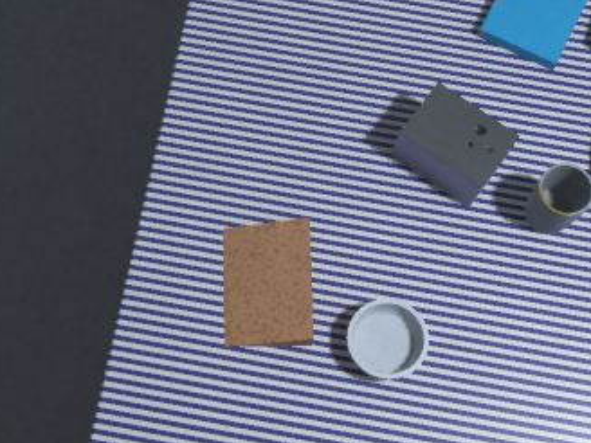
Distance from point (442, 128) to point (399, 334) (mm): 174
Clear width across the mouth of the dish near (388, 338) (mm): 59
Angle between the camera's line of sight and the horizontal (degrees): 71
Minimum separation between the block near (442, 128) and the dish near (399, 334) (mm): 110
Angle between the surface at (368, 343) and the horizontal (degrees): 0
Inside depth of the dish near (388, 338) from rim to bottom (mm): 18
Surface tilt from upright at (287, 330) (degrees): 70
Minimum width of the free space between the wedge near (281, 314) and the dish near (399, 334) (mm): 28
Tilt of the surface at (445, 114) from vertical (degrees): 90
